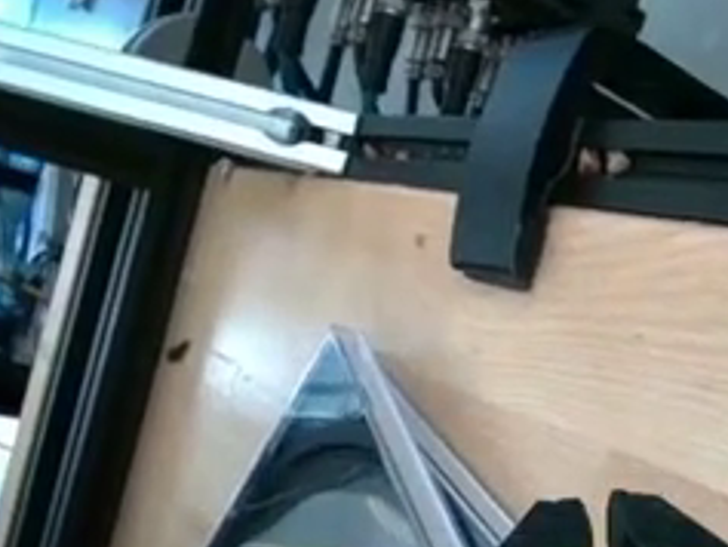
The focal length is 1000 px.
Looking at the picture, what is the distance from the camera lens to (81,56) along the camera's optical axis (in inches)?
13.31

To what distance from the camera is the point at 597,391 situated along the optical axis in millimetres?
190

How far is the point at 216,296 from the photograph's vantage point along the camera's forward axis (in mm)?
366

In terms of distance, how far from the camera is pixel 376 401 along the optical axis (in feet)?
0.809

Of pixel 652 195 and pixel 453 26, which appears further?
pixel 453 26

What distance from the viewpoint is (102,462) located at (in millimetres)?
398

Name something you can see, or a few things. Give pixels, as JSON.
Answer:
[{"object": "clear cases", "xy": [324, 520]}]

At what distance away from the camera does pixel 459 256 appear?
23.0cm

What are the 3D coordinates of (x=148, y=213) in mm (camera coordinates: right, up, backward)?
(-81, 22, -398)

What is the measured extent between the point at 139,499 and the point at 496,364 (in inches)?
8.31

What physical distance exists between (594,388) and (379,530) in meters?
0.069

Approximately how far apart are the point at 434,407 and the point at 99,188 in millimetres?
259

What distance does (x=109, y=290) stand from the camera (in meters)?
0.405

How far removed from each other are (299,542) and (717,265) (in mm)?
139

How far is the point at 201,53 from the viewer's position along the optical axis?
0.394 meters

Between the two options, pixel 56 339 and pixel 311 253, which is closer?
pixel 311 253

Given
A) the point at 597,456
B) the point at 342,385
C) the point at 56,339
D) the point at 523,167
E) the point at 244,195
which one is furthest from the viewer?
the point at 56,339

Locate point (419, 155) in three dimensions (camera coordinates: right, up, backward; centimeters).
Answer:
(1.6, 3.1, -27.1)
